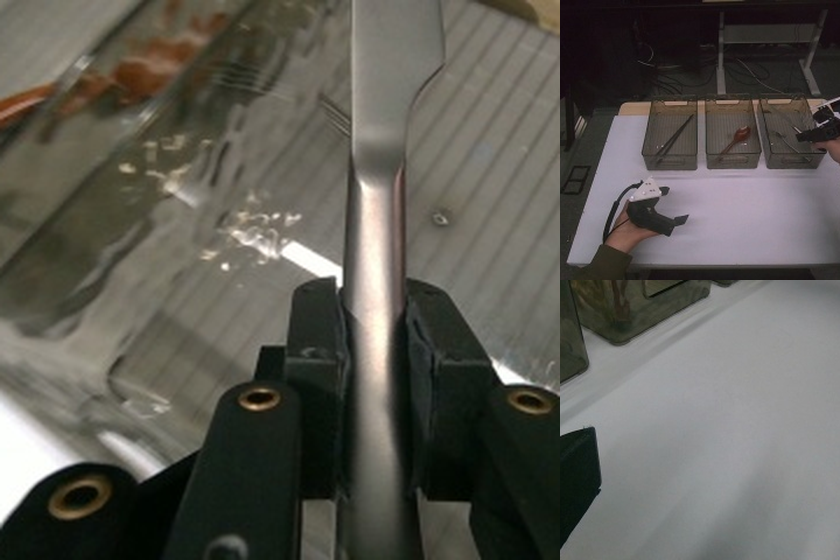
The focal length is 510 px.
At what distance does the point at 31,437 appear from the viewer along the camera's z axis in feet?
0.648

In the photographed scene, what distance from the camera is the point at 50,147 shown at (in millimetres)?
157

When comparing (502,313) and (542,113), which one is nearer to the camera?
(502,313)

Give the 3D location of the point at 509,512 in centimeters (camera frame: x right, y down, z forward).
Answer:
(2.7, 2.8, 5.8)

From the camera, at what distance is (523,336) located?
18.0cm

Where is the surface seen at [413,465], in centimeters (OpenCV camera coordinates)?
(2.2, 3.0, 8.2)

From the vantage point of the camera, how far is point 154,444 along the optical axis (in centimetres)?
18.8

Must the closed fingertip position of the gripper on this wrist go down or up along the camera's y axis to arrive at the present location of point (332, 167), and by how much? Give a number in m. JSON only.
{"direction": "up", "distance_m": 0.055}

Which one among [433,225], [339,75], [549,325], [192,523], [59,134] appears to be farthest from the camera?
[339,75]

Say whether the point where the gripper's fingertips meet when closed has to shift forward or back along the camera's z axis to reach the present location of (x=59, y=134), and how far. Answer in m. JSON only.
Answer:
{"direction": "forward", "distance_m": 0.046}

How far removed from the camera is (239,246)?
209 mm

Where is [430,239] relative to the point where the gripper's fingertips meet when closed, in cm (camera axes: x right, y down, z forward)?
(4.4, -2.3, 8.8)

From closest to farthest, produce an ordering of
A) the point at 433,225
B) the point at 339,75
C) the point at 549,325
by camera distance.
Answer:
the point at 549,325
the point at 433,225
the point at 339,75

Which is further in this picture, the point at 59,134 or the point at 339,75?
the point at 339,75

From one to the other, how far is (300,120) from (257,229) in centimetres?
5.5

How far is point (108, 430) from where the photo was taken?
19.2 centimetres

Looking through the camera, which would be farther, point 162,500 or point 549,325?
point 549,325

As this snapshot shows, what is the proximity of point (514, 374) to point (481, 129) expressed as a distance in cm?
10.6

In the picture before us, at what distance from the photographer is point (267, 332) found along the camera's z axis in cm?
19.5

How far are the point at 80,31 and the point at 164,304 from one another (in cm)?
15.9

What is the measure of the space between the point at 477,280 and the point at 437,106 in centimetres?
8.4

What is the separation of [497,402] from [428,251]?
0.450 ft

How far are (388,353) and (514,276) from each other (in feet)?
0.399

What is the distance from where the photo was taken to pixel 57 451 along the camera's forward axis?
194 mm

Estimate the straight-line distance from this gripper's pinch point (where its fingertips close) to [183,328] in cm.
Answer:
10.6

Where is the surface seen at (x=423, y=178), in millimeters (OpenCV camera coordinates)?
(60, -43, 209)

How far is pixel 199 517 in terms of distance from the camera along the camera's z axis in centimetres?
5.1
